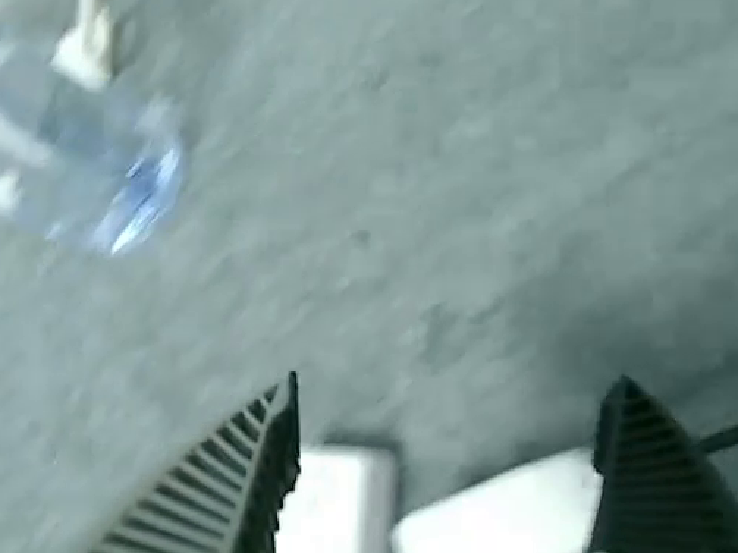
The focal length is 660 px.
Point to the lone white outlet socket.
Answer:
(489, 527)

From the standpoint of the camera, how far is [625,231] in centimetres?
17.3

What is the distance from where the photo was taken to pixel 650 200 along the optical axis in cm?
17.2

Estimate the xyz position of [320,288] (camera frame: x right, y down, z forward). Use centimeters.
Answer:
(-1.6, 0.4, 21.3)

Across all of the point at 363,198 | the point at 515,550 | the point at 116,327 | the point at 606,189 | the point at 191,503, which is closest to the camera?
the point at 191,503

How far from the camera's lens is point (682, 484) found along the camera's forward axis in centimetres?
9.3

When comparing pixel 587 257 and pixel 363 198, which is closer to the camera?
pixel 587 257

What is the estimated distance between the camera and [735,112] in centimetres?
16.8

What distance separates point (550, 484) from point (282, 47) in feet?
0.591

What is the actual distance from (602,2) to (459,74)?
44mm

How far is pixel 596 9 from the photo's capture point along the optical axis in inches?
7.51

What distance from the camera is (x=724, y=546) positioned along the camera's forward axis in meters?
0.082

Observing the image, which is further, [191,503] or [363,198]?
[363,198]

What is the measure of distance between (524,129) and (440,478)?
10.2cm

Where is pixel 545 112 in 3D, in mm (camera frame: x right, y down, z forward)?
(51, -48, 192)

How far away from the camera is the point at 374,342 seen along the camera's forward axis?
0.200 metres

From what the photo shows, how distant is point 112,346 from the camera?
26.1 centimetres

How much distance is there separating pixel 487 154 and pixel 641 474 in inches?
4.79
